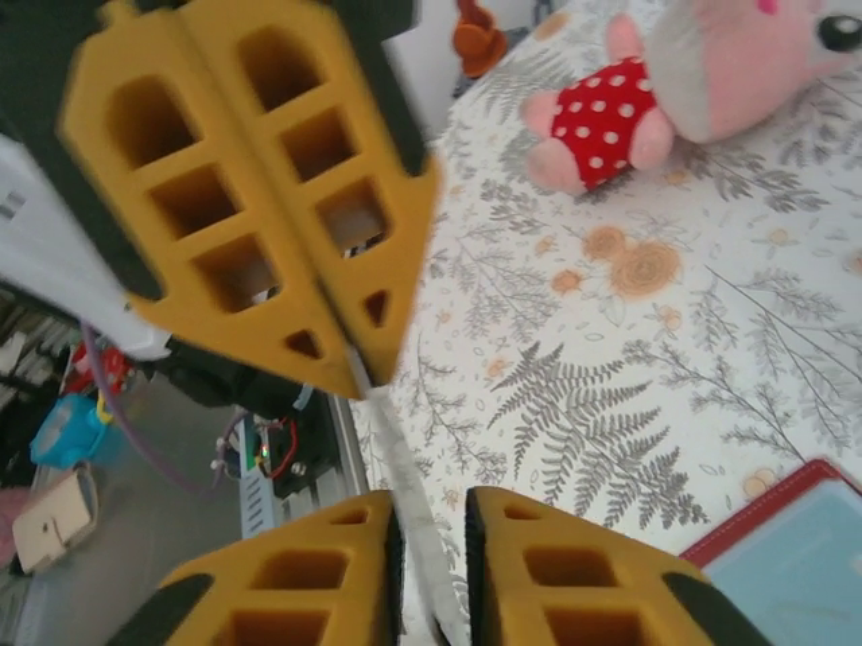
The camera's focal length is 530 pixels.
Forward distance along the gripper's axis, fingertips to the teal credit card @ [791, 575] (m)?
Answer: 0.085 m.
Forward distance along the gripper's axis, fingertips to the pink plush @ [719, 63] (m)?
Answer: 0.281 m.
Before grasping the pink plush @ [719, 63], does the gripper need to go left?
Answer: No.
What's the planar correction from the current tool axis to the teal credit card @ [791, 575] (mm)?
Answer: Right 153 mm, down 125 mm.
